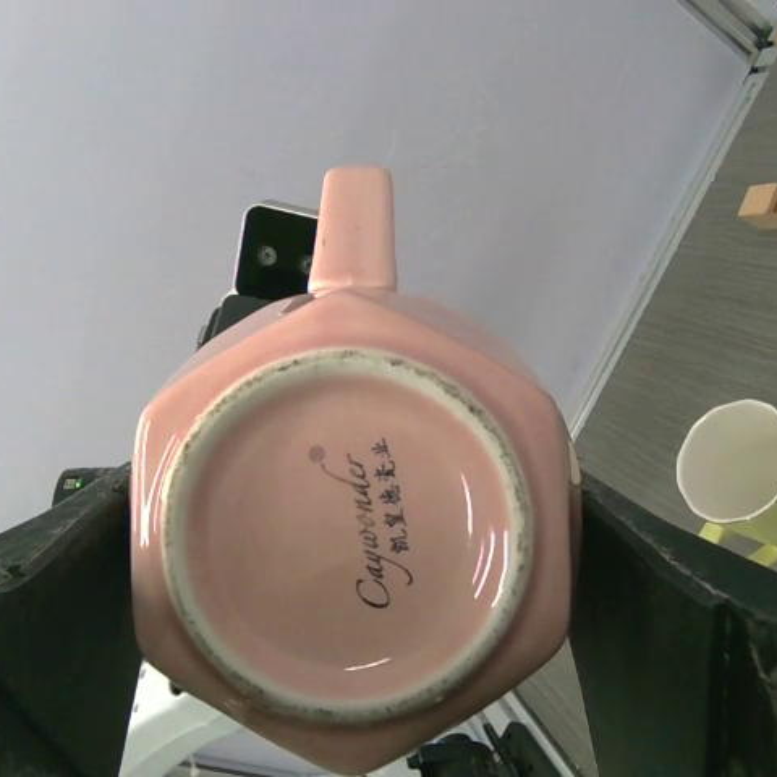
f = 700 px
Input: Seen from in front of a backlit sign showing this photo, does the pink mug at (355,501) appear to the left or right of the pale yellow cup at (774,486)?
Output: Left
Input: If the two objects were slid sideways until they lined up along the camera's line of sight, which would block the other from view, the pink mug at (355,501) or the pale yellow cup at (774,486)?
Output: The pink mug
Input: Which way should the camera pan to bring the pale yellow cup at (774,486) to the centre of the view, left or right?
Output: Right
